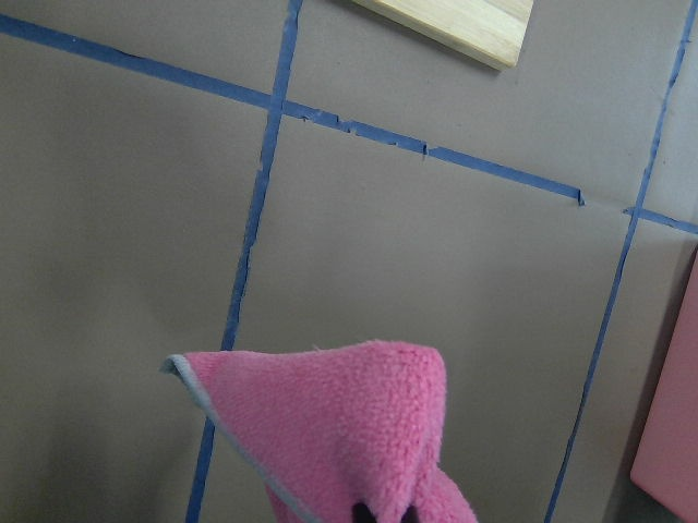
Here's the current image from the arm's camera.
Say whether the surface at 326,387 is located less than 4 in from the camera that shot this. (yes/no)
No

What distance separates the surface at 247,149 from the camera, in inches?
~13.9 in

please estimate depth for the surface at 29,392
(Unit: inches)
~12.9 in

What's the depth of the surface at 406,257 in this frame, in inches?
~16.7 in

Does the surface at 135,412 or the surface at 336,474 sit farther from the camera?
The surface at 135,412

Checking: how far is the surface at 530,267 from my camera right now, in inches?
~19.0 in

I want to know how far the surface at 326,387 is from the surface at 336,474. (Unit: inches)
~1.0 in

